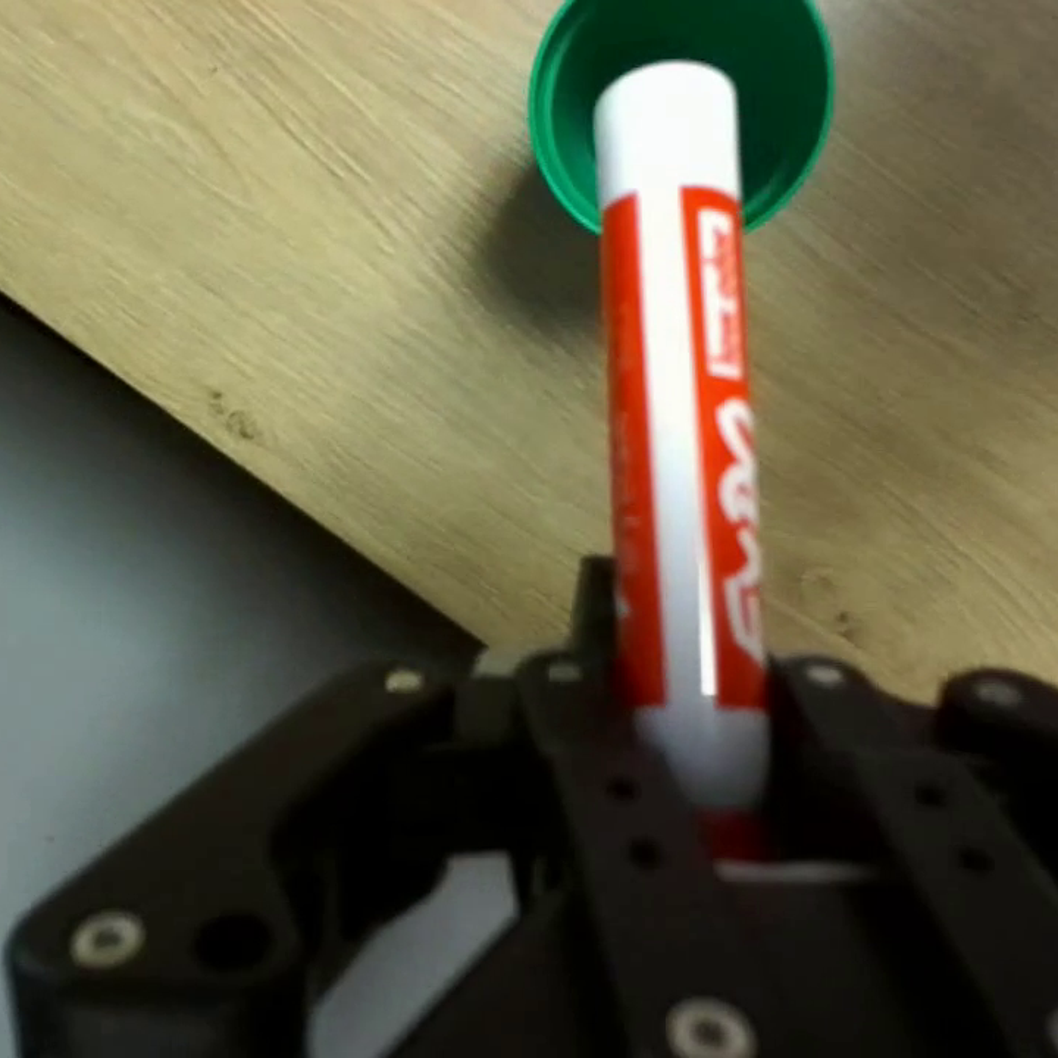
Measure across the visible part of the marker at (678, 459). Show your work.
True size ≈ 1.7 cm
Edge pixels: (611, 463), (752, 456)
Size in the image = √((752 - 611)² + (463 - 456)²) = 141 px
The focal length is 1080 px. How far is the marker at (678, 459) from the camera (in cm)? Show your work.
Depth = focal length × true size / size in the image = 1080 × 1.7 / 141 = 13.0 cm
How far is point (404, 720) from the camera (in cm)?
12.0
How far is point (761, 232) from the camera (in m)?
0.365
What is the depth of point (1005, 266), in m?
0.355
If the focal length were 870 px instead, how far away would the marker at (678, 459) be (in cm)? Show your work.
Depth = focal length × true size / size in the image = 870 × 1.7 / 141 = 10.5 cm
